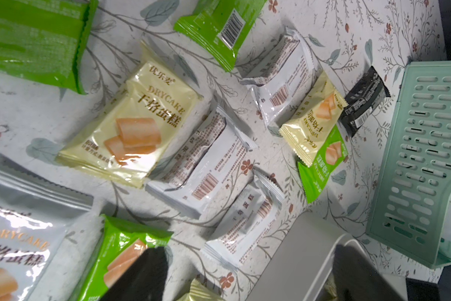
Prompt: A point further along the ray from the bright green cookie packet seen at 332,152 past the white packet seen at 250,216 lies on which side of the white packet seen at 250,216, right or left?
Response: left

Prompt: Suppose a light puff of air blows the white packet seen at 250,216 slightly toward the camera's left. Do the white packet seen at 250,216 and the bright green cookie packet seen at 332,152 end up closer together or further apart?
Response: further apart

